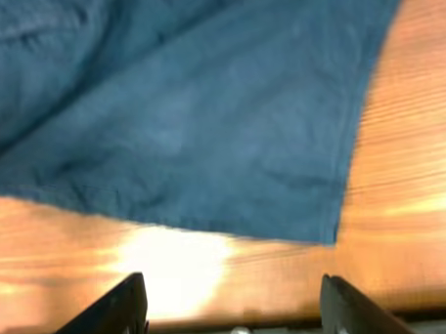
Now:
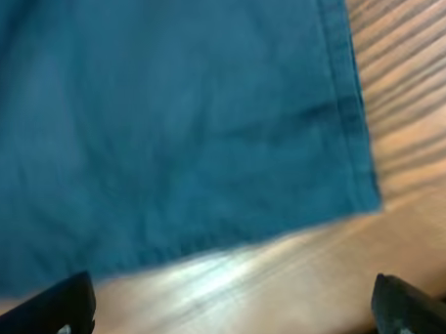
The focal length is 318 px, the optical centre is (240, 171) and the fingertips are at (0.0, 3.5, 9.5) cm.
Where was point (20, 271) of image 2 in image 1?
[100, 199]
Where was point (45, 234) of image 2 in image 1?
[129, 183]
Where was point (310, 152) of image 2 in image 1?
[306, 200]
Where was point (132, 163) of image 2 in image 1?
[205, 165]
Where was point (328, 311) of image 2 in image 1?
[278, 297]
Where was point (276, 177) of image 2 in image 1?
[282, 206]
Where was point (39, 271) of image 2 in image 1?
[112, 203]
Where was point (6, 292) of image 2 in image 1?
[83, 208]
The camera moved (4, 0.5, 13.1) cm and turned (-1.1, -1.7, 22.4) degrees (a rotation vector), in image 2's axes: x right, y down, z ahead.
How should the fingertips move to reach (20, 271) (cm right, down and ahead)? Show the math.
Same point in image 1: (100, 199)
Lens distortion: small
With the camera's turn undone = (100, 199) rotated by (1.1, 1.7, -22.4) degrees = (131, 241)
Disparity in x = 131 - 20 = 111 px
Pixels from centre = 131 - 240 = -109 px
Depth = (focal length × move right - pixels from centre × move ahead) / disparity = (318 × 4 - (-109) × 13.1) / 111 = (1272 - (-1427.9)) / 111 = 2699.9 / 111 = 24.3 cm
Right of the camera ≈ -17.1 cm
Down from the camera ≈ 7.8 cm
Offset = (right, down, depth) - fingertips = (-17.1, 7.8, 24.3) - (0.0, 3.5, 9.5) = (-17.1, 4.3, 14.8) cm
Is that point where the fingertips would close? no
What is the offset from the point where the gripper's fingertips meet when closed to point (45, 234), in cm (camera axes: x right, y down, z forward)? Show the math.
Same point in image 1: (129, 183)
Lens distortion: small
With the camera's turn undone = (129, 183) rotated by (1.1, 1.7, -22.4) degrees = (151, 216)
Disparity in x = 151 - 45 = 106 px
Pixels from centre = 151 - 240 = -89 px
Depth = (focal length × move right - pixels from centre × move ahead) / disparity = (318 × 4 - (-89) × 13.1) / 106 = (1272 - (-1165.9)) / 106 = 2437.9 / 106 = 23.0 cm
Right of the camera = (x - centre x) × depth / focal length = (45 - 240) × 23.0 / 318 = -14.1 cm
Down from the camera = (y - centre y) × depth / focal length = (234 - 171) × 23.0 / 318 = 4.6 cm
Offset = (right, down, depth) - fingertips = (-14.1, 4.6, 23.0) - (0.0, 3.5, 9.5) = (-14.1, 1.1, 13.5) cm
Is that point where the fingertips would close? no
